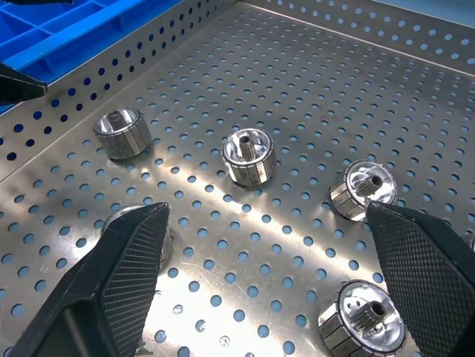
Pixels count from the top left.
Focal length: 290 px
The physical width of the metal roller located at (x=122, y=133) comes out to 3.7 cm.
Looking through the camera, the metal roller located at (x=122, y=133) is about 21.7 cm away.
